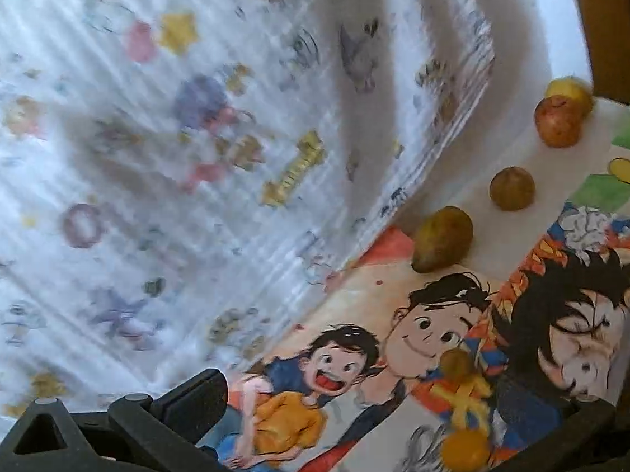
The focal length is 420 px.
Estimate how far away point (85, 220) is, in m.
0.25
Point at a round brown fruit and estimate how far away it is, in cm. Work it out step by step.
Pixel: (513, 184)
Endpoints: (512, 166), (512, 211)
Apparent size = 211 - 166 = 45 px
True size: about 4.7 cm
Depth = focal length * true size / apparent size = 420 * 4.7 / 45 = 43.9 cm
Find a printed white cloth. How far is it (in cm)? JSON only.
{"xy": [175, 103], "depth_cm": 25.2}
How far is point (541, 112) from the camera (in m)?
0.46
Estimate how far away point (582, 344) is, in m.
0.30
